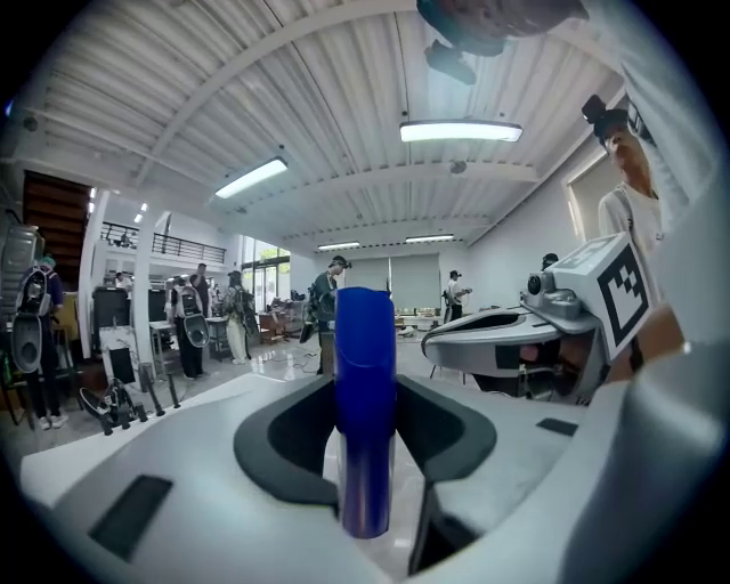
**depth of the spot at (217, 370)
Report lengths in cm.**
The depth is 218.7 cm.

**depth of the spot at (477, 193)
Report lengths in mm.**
About 2550 mm from the camera.

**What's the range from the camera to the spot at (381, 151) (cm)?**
Looks like 176.6 cm.

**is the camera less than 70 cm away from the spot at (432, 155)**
No.

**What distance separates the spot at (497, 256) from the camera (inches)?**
I'd estimate 137.1 in.

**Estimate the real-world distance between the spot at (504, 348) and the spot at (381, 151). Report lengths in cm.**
About 245.2 cm apart.

